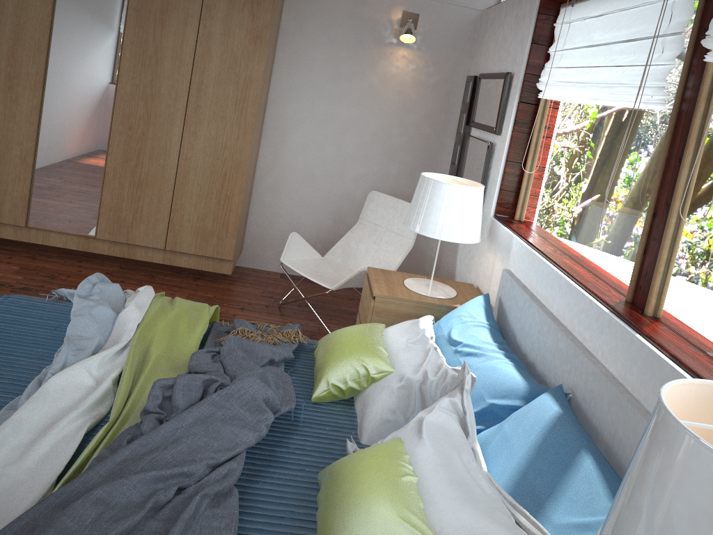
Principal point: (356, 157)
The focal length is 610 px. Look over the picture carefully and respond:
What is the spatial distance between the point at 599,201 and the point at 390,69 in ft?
7.40

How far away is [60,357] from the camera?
208 centimetres

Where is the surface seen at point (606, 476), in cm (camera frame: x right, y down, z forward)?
(66, 84, 160)

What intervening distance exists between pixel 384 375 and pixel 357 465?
2.01ft

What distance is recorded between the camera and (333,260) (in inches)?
161

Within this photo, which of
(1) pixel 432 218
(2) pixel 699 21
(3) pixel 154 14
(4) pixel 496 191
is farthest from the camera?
(3) pixel 154 14

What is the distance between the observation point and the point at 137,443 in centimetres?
161

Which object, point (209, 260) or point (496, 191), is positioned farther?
point (209, 260)

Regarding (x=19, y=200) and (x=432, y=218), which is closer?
(x=432, y=218)

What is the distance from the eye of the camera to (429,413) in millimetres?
1822

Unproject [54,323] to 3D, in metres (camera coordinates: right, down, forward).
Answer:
(-1.24, 0.68, 2.50)

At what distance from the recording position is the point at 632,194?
224 cm

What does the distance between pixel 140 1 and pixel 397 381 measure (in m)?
2.75

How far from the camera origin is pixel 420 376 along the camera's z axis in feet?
7.07

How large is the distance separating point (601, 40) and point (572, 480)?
1.77m

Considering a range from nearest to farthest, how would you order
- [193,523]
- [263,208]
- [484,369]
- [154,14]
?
[193,523]
[484,369]
[154,14]
[263,208]

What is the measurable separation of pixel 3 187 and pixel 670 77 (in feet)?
12.3

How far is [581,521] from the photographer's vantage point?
1493mm

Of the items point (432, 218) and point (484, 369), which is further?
point (432, 218)

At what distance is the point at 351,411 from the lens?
2249mm

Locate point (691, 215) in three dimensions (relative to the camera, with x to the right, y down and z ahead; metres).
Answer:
(1.04, 0.18, 1.88)

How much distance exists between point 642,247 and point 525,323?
2.20 ft

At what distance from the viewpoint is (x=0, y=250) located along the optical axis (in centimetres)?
399
